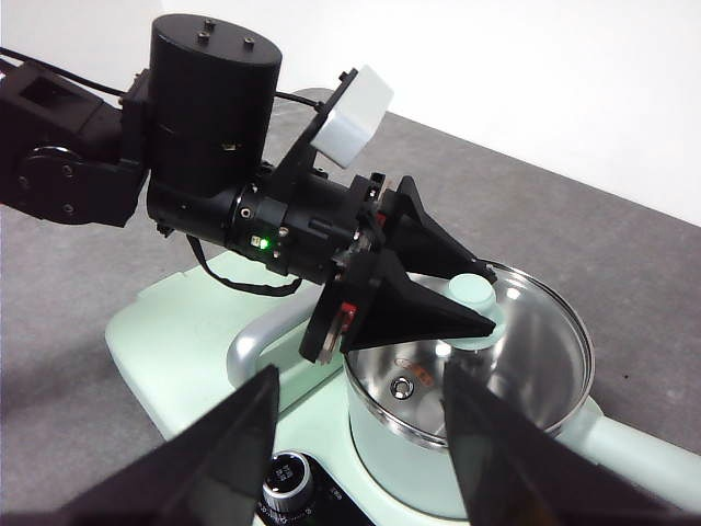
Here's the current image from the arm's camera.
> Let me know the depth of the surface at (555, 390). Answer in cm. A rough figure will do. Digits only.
31
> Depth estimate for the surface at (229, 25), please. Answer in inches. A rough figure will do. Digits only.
9
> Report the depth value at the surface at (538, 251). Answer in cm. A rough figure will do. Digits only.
60
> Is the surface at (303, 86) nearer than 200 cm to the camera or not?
yes
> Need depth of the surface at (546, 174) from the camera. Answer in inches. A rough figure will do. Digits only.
29
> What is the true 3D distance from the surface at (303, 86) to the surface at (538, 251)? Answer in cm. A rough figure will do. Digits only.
64
